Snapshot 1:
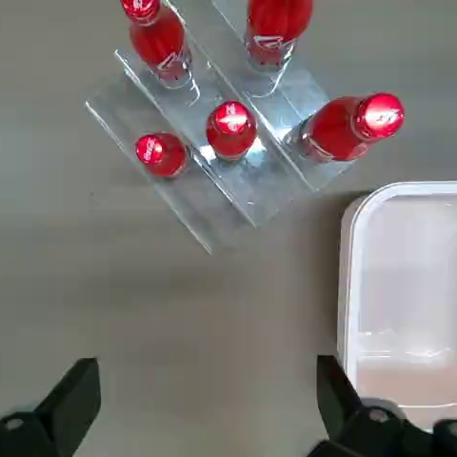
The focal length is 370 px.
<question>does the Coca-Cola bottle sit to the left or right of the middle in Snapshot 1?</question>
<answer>right</answer>
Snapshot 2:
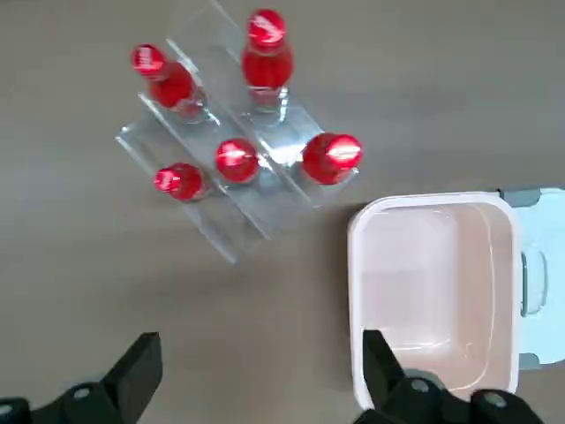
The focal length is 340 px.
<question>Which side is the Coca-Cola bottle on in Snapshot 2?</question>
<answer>left</answer>
